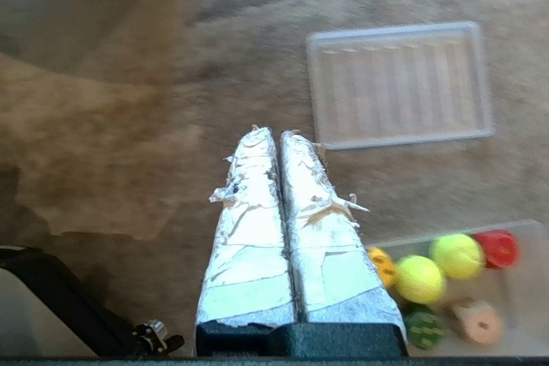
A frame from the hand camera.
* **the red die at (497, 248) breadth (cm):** 5.2
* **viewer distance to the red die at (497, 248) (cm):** 53.6
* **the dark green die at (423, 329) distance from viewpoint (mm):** 523
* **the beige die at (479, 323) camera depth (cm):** 52.8
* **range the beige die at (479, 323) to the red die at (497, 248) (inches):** 4.2
